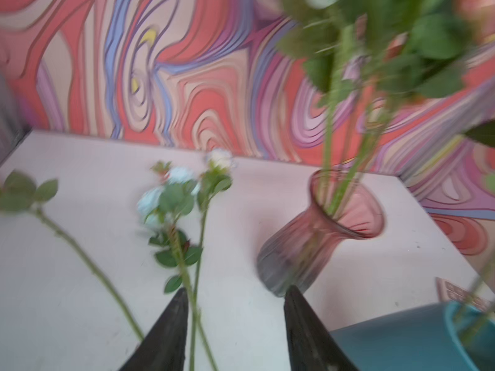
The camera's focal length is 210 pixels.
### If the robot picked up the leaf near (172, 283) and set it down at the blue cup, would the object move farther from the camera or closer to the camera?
closer

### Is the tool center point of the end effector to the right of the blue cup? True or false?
false

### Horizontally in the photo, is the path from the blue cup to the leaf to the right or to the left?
left

